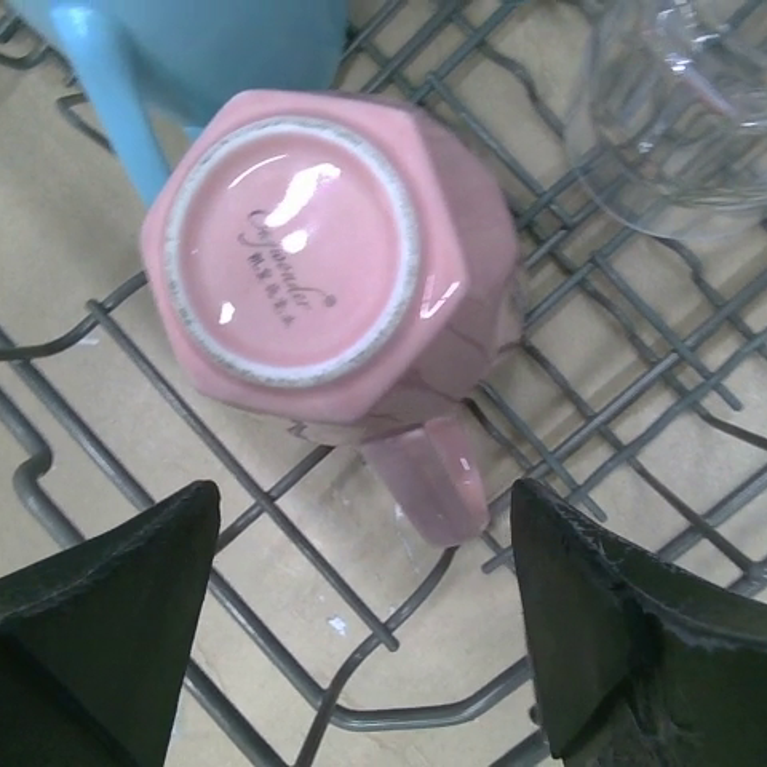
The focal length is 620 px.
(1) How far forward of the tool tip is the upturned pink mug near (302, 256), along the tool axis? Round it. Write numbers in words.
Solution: one centimetre
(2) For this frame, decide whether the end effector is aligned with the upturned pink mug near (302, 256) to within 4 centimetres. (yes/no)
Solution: no
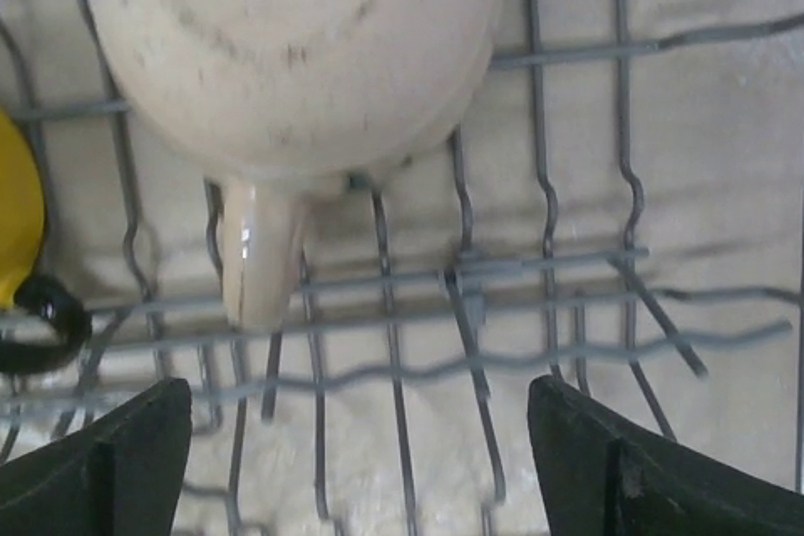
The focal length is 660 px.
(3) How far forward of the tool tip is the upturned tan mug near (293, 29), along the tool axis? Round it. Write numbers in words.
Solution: five centimetres
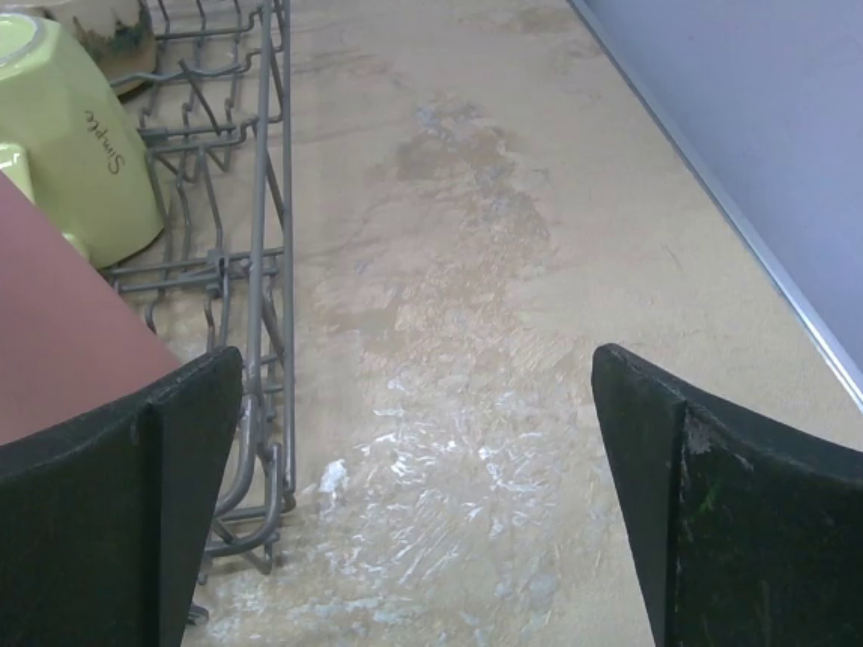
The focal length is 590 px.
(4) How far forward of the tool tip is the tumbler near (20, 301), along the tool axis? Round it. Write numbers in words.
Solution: three centimetres
